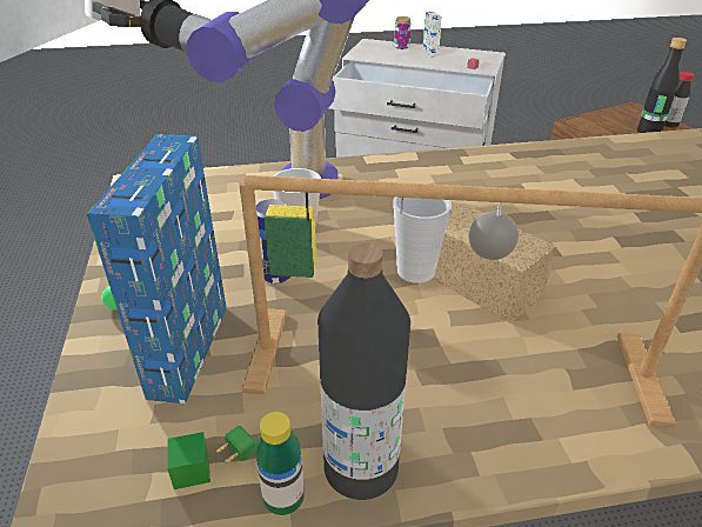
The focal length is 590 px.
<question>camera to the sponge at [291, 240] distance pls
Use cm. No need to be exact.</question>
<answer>73 centimetres</answer>
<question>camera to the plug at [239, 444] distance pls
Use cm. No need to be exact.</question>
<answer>69 centimetres</answer>
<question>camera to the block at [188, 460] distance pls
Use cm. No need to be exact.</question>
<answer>66 centimetres</answer>
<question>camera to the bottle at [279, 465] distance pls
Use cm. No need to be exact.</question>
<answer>60 centimetres</answer>
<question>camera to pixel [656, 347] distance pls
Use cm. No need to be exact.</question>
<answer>76 centimetres</answer>
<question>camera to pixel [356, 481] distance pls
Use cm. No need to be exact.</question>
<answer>64 centimetres</answer>
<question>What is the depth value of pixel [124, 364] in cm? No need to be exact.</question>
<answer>83 centimetres</answer>
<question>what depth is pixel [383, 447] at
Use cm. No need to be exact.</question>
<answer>62 centimetres</answer>
